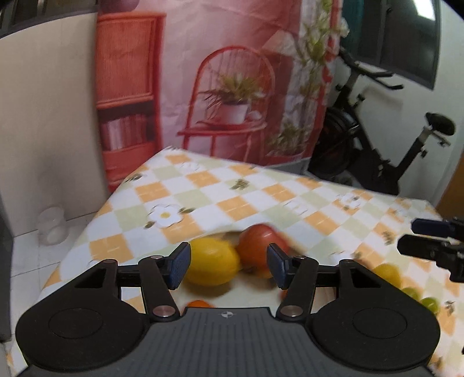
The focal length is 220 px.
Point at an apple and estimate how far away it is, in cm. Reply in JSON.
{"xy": [258, 249], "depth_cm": 23.6}
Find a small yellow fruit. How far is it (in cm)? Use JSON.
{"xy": [387, 274], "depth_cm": 21.6}
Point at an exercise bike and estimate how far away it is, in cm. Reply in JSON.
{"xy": [375, 170], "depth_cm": 106.7}
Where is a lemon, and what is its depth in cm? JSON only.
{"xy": [212, 262], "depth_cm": 21.7}
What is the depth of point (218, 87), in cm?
74.4
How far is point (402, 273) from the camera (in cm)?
27.7
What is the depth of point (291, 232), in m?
0.35
